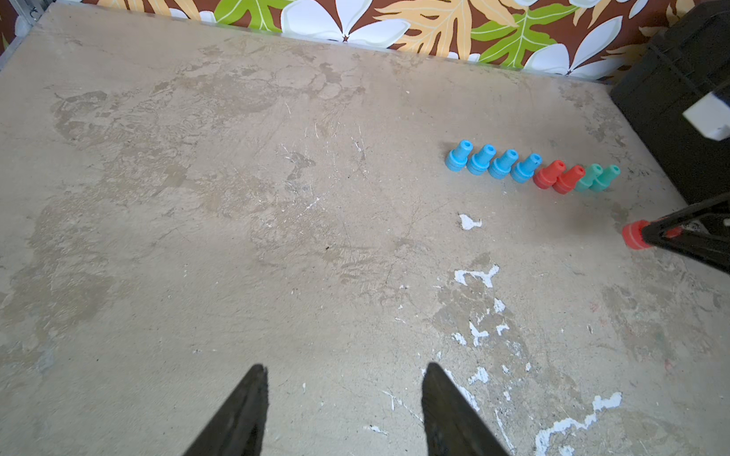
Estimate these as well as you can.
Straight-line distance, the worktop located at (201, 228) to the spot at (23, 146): 20.3 cm.
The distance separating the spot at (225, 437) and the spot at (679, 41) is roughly 78.4 cm.
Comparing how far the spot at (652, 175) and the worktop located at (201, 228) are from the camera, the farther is the spot at (652, 175).
